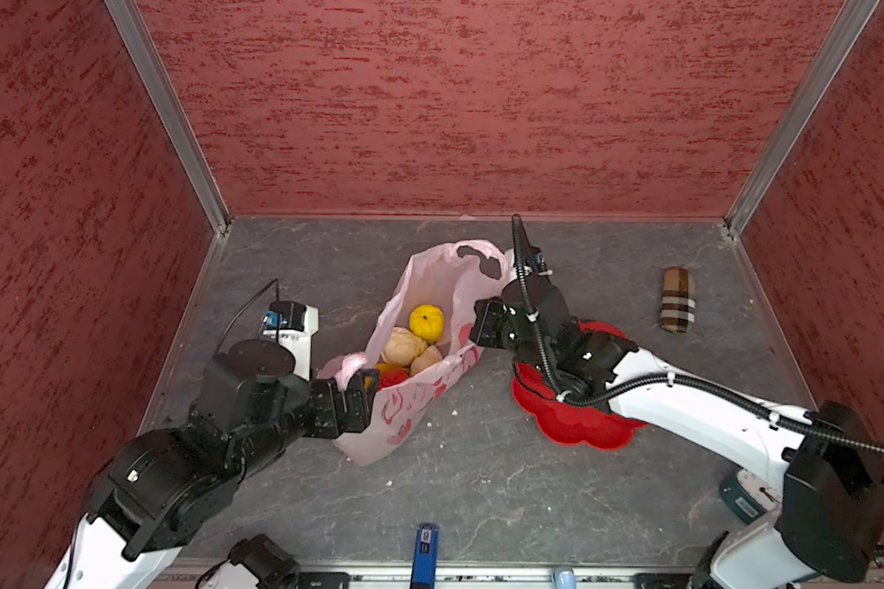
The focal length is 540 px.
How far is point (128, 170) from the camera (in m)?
0.930
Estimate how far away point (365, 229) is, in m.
1.224
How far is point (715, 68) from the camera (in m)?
0.986
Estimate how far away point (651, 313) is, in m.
1.080
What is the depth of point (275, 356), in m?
0.479
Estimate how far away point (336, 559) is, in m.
0.796
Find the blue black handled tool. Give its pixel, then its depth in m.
(428, 534), 0.781 m
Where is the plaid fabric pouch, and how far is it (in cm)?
(679, 303), 104.6 cm
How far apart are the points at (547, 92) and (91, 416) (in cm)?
94.3
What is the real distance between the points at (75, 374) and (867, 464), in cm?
97.6
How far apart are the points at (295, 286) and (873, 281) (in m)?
1.037
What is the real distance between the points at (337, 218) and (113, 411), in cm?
57.6
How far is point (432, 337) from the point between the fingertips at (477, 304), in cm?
19.1
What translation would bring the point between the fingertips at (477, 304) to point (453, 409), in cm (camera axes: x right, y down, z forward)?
-3.8, 19.0, 11.1
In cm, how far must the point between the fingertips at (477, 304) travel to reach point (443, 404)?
22.4
